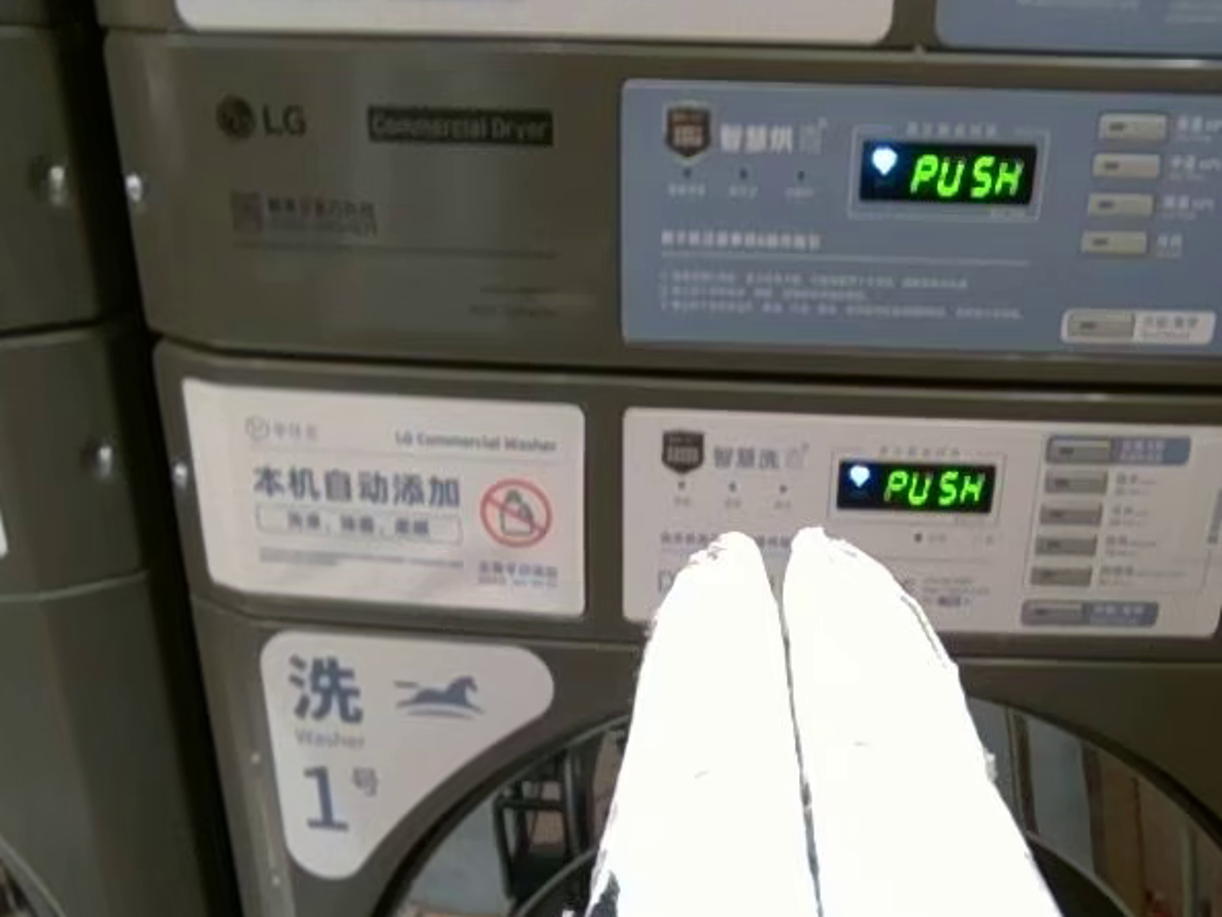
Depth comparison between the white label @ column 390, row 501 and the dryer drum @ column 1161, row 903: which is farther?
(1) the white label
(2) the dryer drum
(2)
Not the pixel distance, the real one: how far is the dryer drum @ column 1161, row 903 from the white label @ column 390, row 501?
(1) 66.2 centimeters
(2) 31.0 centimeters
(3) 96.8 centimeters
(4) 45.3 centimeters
(4)
